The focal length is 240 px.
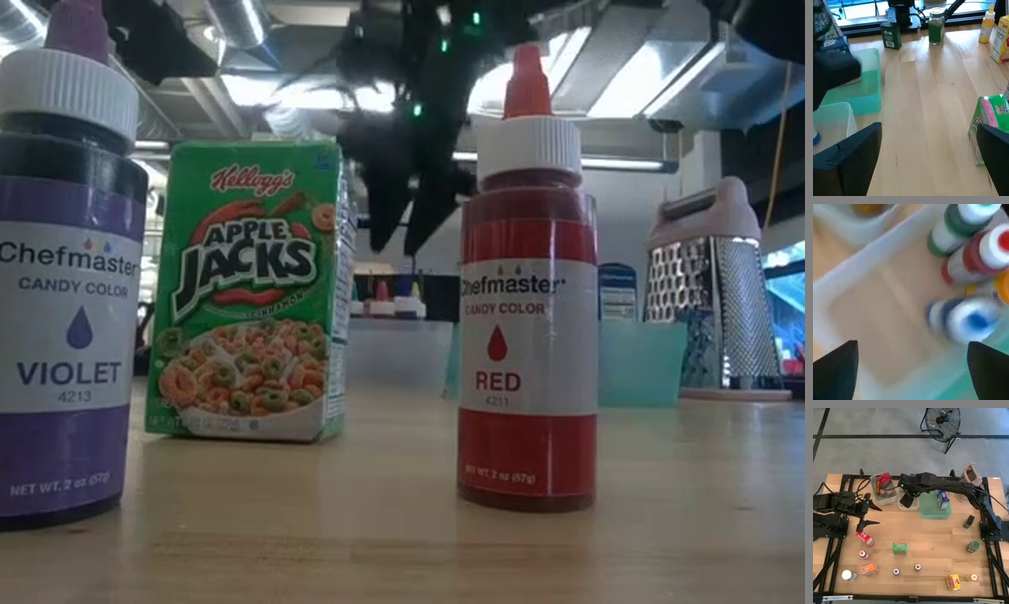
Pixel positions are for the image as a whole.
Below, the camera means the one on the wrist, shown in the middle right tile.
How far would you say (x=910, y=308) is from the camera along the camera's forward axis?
252 mm

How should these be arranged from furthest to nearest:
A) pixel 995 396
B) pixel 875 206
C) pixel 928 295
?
pixel 928 295 → pixel 875 206 → pixel 995 396

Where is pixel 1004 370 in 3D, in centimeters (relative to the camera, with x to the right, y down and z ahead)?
(3.0, 2.3, 7.9)

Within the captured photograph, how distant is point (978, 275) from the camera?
208 mm

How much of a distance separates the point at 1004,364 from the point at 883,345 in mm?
175

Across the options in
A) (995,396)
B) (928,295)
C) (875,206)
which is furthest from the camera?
(928,295)

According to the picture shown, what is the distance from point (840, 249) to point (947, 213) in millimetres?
115

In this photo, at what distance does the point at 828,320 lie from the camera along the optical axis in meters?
0.24

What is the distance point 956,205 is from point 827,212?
13.6cm

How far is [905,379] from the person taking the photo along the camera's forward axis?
246 mm

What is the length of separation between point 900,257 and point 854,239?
0.05 m

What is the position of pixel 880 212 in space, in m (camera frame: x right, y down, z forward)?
(-0.033, -0.093, 0.250)

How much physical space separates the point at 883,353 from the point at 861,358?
2.4 cm

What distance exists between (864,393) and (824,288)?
0.382 feet

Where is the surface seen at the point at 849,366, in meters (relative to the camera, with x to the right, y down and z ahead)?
(-0.023, 0.025, 0.087)

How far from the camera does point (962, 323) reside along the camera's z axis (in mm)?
162

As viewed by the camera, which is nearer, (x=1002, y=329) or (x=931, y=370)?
(x=1002, y=329)

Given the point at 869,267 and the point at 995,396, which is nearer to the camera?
the point at 995,396

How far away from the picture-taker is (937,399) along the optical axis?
0.20m

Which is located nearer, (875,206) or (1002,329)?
(1002,329)

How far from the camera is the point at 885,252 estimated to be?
0.23m

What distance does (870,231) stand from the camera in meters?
0.24

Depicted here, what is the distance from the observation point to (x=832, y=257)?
24.2cm
